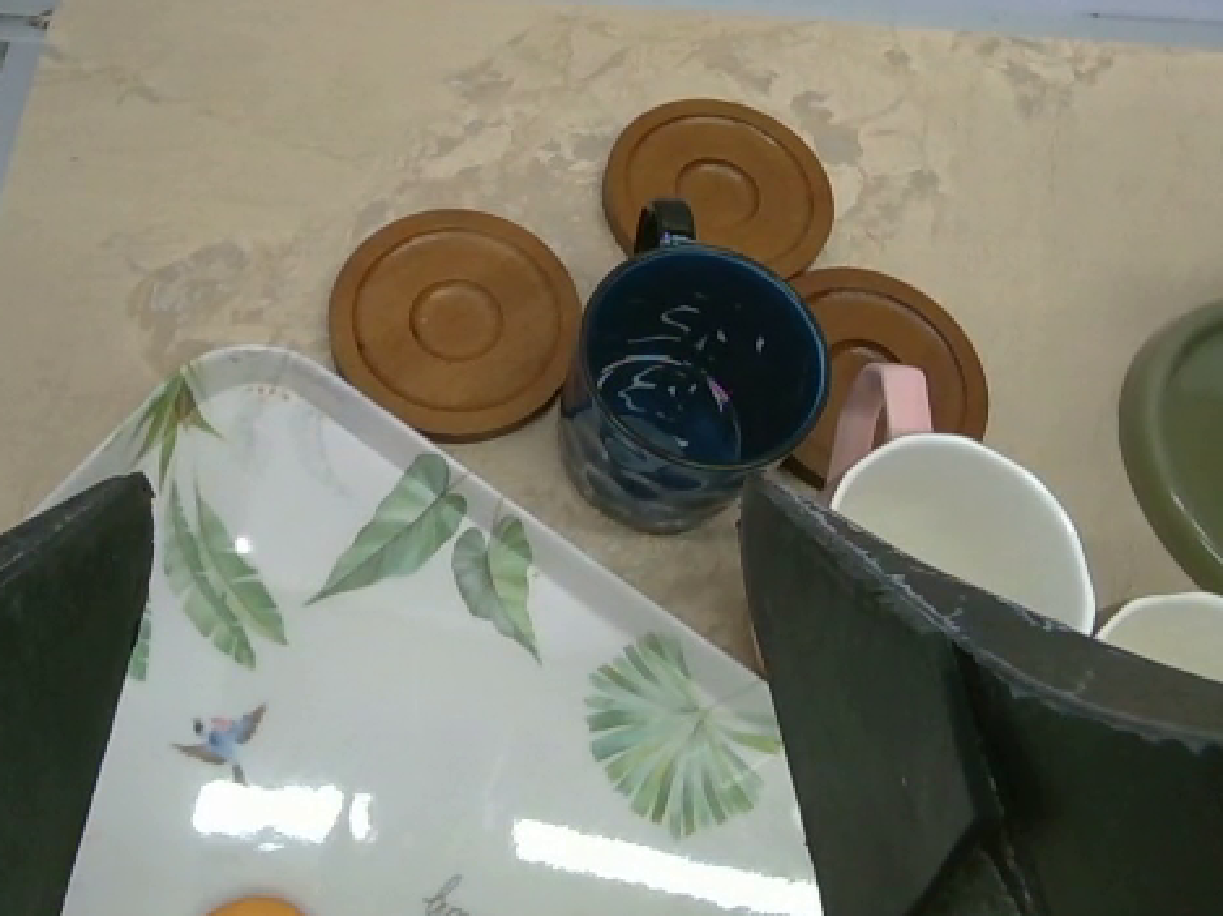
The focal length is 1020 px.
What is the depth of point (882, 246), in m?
0.486
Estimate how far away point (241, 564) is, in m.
0.388
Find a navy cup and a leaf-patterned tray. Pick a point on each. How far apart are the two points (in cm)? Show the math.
Navy cup: at (700, 374), depth ≈ 41.5 cm
Leaf-patterned tray: at (405, 721), depth ≈ 36.6 cm
Offset in the image plane ≈ 16.9 cm
Depth offset = 41.5 − 36.6 = 4.9 cm
Total distance = √(offset in the image plane² + depth offset²) = √(16.9² + 4.9²) = 17.6 cm
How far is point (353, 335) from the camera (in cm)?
43.1
